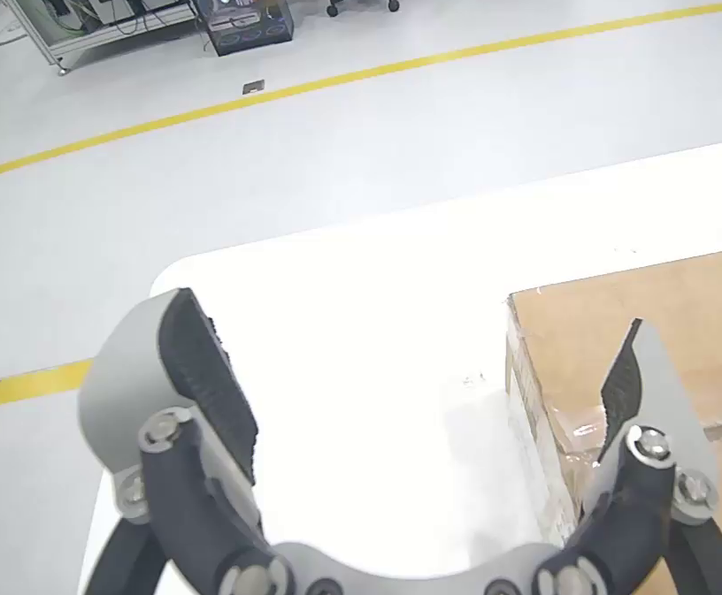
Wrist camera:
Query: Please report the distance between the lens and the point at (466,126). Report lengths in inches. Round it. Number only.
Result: 61
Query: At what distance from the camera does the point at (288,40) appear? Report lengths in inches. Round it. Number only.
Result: 89
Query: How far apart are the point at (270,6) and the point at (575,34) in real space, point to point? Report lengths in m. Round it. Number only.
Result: 1.49
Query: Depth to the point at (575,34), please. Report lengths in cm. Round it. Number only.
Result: 177
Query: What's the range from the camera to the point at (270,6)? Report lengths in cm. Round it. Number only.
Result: 216
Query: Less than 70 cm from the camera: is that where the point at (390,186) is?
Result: no
